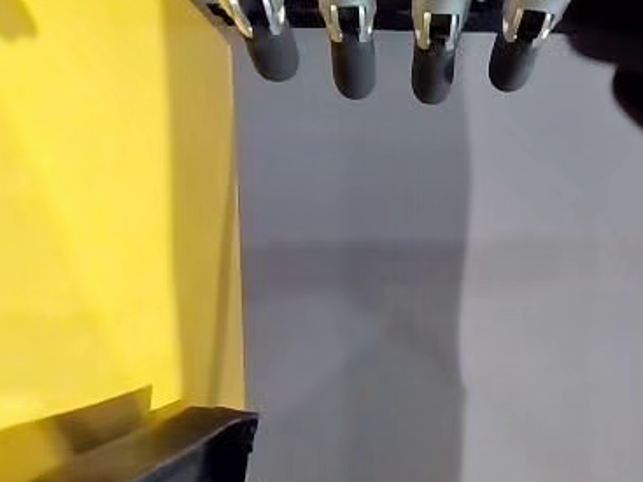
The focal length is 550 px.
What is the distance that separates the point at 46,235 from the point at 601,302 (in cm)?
77.1

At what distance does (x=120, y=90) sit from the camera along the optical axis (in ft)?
0.989

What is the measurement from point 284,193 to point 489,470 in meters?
0.519

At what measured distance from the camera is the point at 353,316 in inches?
31.07

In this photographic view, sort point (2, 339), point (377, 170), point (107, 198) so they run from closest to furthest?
point (2, 339), point (107, 198), point (377, 170)

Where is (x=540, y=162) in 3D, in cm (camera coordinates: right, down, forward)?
(31.9, -11.5, 76.0)

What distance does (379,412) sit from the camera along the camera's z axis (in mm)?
807

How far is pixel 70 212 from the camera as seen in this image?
0.253 meters

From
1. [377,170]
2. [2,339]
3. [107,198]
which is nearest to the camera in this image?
[2,339]

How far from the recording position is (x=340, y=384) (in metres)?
0.801

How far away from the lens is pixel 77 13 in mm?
257

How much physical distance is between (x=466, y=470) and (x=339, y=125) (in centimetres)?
54.9

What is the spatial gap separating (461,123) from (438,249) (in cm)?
18.4

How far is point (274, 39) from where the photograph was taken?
16.4cm

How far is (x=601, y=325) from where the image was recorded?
78.9 centimetres

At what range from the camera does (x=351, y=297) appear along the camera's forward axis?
78.6 cm

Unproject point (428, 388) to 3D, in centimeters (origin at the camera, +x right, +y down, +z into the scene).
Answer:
(16.0, 21.8, 80.3)

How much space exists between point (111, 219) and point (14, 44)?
96mm

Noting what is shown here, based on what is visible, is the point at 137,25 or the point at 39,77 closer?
the point at 39,77

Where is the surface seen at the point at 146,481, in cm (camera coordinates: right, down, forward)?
(-7.3, 10.2, 24.8)

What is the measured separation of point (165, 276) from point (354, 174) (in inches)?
17.45

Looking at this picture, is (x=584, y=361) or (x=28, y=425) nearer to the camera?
(x=28, y=425)
